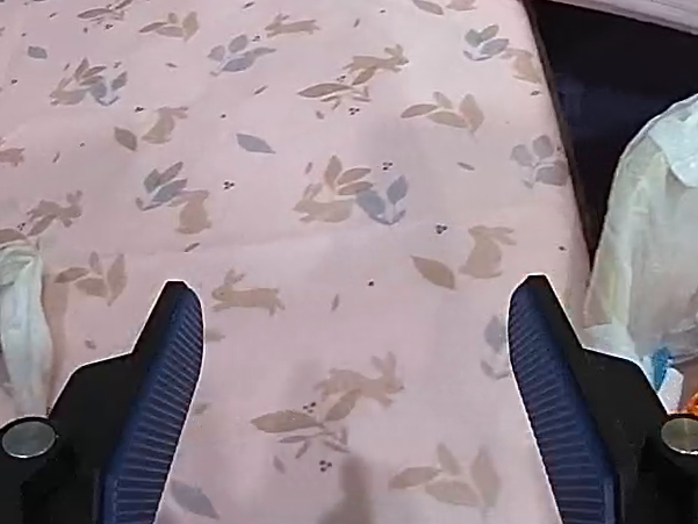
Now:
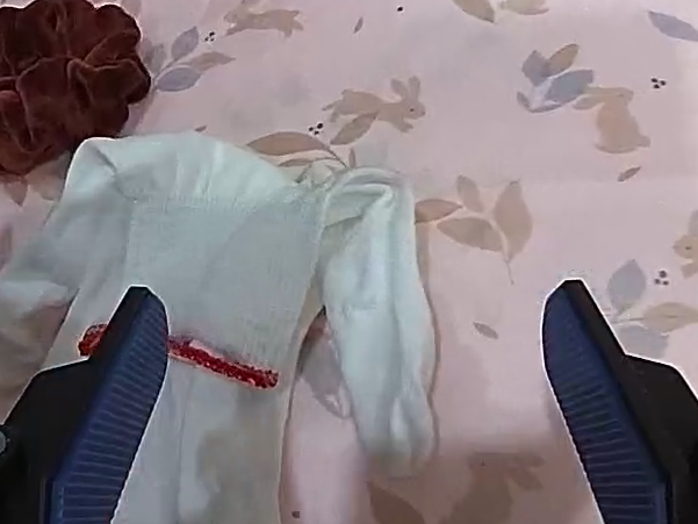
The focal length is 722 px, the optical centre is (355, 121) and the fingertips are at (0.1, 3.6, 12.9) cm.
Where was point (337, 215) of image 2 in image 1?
[5, 276]
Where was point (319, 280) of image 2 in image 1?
out of view
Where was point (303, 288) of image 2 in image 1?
out of view
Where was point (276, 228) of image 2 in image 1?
out of view
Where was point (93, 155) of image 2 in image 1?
out of view
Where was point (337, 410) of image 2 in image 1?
[9, 392]
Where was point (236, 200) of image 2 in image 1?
out of view
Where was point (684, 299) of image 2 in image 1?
[211, 326]
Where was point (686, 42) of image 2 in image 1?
[258, 153]
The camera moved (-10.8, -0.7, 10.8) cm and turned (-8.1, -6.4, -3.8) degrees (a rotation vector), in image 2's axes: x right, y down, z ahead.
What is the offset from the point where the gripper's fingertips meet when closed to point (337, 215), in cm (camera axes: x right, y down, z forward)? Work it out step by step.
Match in image 1: (5, 276)
Lens distortion: too large to triangulate
Depth ≈ 16.6 cm
Right of the camera = (x - centre x) * depth / focal length = (337 - 355) * 16.6 / 722 = -0.4 cm
Down from the camera = (y - centre y) * depth / focal length = (215 - 121) * 16.6 / 722 = 2.2 cm
Offset = (right, down, depth) - fingertips = (-0.4, 2.2, 16.6) - (0.1, 3.6, 12.9) = (-0.5, -1.4, 3.7) cm
Between the fingers? no
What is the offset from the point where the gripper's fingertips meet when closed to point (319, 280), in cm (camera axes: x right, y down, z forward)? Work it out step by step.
Match in image 1: out of view, so can't triangulate
Depth ≈ 16.5 cm
Right of the camera = (x - centre x) * depth / focal length = (319 - 355) * 16.5 / 722 = -0.8 cm
Down from the camera = (y - centre y) * depth / focal length = (280 - 121) * 16.5 / 722 = 3.6 cm
Offset = (right, down, depth) - fingertips = (-0.8, 3.6, 16.5) - (0.1, 3.6, 12.9) = (-0.9, 0.0, 3.6) cm
Between the fingers? no
